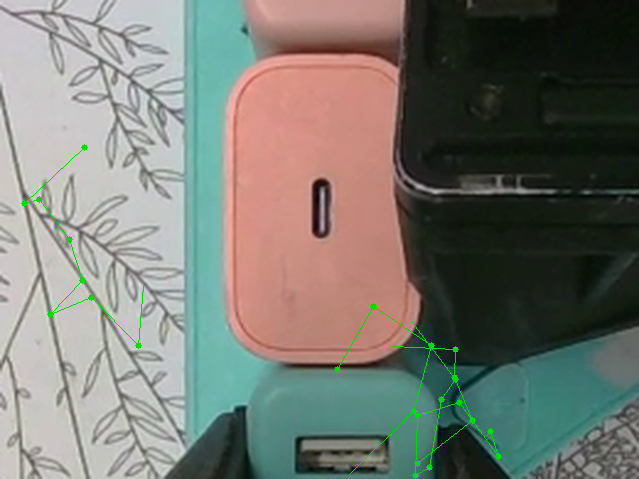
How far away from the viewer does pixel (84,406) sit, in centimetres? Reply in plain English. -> The camera's distance to pixel (84,406) comes out to 20.0 centimeters.
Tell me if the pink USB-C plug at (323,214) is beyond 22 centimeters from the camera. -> no
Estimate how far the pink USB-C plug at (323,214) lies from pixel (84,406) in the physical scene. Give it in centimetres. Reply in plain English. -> Straight-line distance, pixel (84,406) to the pink USB-C plug at (323,214): 9.1 centimeters.
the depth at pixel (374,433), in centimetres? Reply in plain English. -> The camera is separated from pixel (374,433) by 12.6 centimeters.
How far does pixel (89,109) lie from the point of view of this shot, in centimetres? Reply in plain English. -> Looking through the camera, pixel (89,109) is about 20.4 centimeters away.
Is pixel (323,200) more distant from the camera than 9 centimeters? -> yes
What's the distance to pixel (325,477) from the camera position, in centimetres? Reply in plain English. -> Pixel (325,477) lies at roughly 12.3 centimeters from the camera.
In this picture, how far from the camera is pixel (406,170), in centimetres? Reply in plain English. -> In camera coordinates, pixel (406,170) has a depth of 9.6 centimeters.
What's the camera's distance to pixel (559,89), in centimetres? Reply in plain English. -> The distance from the camera to pixel (559,89) is 9.7 centimeters.
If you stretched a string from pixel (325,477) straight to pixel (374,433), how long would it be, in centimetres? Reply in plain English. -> The straight-line distance between pixel (325,477) and pixel (374,433) is 0.9 centimeters.
